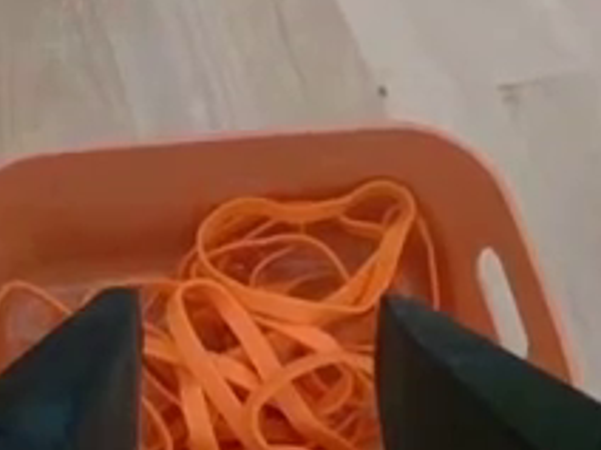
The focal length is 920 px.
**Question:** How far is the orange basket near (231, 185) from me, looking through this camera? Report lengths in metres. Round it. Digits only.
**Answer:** 0.27

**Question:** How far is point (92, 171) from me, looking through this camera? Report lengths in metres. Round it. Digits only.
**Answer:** 0.25

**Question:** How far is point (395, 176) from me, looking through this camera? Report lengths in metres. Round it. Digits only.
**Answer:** 0.28

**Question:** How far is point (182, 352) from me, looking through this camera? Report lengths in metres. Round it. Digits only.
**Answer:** 0.25

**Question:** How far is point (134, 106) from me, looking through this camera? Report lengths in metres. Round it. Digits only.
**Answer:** 0.32

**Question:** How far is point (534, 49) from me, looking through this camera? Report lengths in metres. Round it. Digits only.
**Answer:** 0.38

